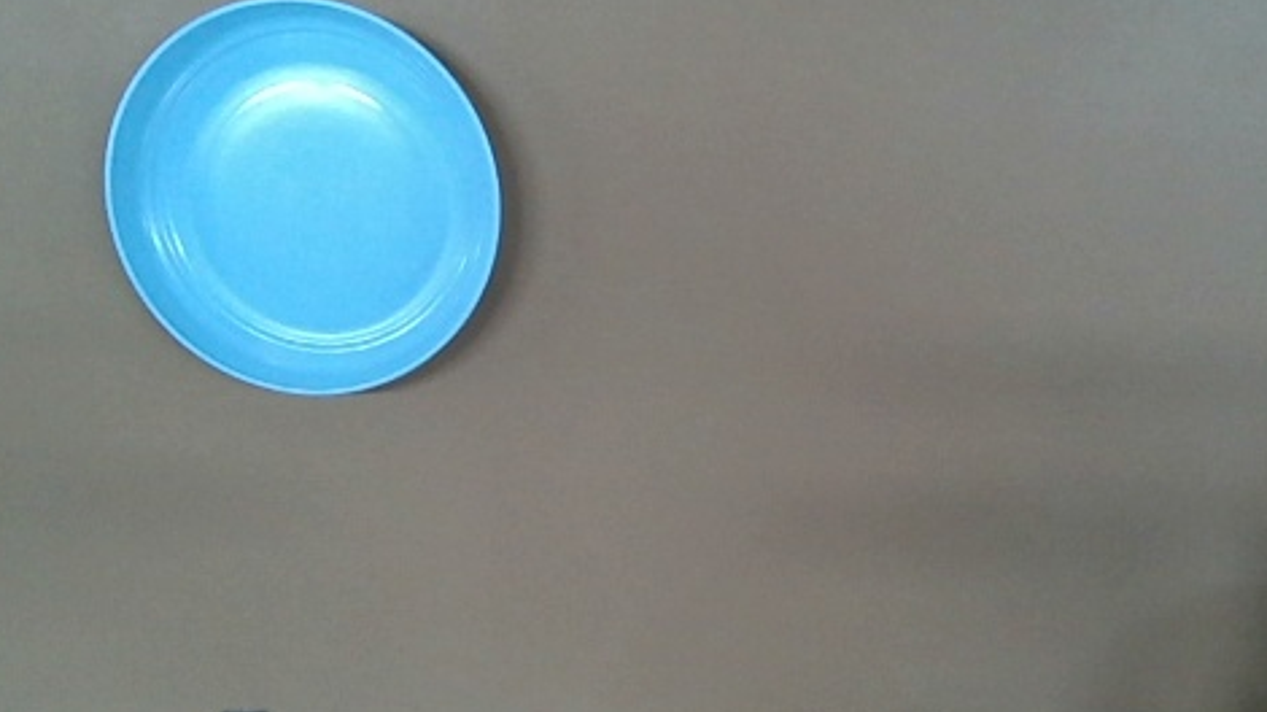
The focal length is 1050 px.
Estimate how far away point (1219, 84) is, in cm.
52.5
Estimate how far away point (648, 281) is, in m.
0.551
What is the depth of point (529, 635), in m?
0.601
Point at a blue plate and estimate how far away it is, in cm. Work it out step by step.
Position in the image: (303, 171)
Edge pixels: (106, 195), (500, 195)
Apparent size = 500 - 106 = 394 px
Real size ≈ 19.8 cm
Depth = focal length × real size / apparent size = 1050 × 19.8 / 394 = 52.8 cm
